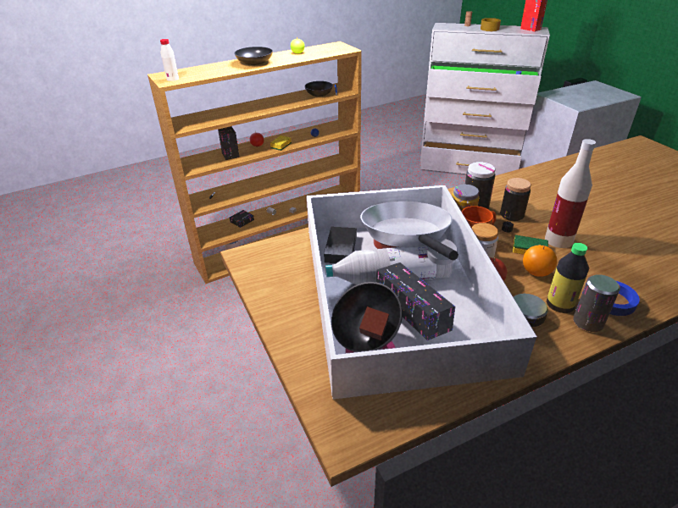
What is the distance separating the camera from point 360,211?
4.721 feet

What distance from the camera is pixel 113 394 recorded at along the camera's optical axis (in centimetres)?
188.0

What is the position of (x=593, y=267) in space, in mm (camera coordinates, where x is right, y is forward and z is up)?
(674, 1314, -35)

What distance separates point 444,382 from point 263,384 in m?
1.057

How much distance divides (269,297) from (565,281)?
69.8cm

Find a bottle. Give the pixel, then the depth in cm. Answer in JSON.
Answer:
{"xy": [571, 200], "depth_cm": 129.4}

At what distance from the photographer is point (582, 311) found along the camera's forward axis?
1112 mm

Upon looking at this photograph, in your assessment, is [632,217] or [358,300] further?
[632,217]

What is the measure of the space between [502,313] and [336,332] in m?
0.367

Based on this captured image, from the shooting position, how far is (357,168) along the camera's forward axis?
8.182ft

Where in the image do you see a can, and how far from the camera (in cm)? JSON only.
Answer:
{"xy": [532, 308], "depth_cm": 114.3}

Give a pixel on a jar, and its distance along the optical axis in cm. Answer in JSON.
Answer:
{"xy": [515, 199], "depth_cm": 144.4}

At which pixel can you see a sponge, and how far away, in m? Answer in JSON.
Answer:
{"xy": [525, 243], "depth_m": 1.363}

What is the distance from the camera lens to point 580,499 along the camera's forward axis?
96.6 cm

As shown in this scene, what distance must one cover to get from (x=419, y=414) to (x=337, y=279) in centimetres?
43.4

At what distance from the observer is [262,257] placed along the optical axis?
1.371 m

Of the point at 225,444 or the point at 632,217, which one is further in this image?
the point at 225,444

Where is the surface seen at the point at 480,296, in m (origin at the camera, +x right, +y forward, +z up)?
(0.344, 1.205, -0.104)

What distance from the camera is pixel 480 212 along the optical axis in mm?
1401

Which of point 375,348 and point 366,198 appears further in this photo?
point 366,198

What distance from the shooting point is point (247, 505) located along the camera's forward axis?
153.9cm
